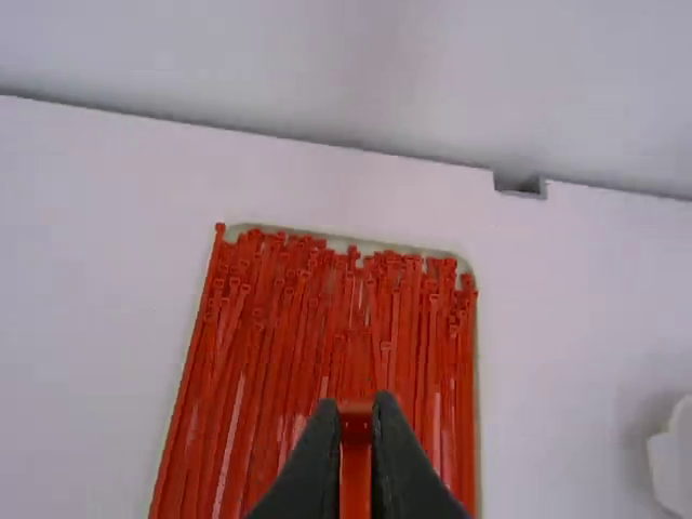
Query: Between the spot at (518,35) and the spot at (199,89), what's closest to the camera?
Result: Measured from the camera, the closer of the spot at (518,35) and the spot at (199,89) is the spot at (518,35).
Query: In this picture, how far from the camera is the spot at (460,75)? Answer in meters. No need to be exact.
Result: The spot at (460,75) has a depth from the camera of 0.41 m.
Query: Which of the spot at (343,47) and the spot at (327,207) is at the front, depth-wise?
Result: Between the spot at (343,47) and the spot at (327,207), the one closer to the camera is the spot at (343,47).
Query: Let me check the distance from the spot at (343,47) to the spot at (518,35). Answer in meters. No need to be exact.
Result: The segment joining the spot at (343,47) and the spot at (518,35) has a length of 0.16 m.
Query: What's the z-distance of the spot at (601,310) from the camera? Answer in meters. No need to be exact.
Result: In this image, the depth of the spot at (601,310) is roughly 0.45 m.
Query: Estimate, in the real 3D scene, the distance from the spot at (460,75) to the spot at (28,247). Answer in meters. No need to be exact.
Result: The distance separating the spot at (460,75) and the spot at (28,247) is roughly 0.44 m.
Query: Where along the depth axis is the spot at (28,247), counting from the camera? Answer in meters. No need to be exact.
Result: In this image, the depth of the spot at (28,247) is roughly 0.38 m.
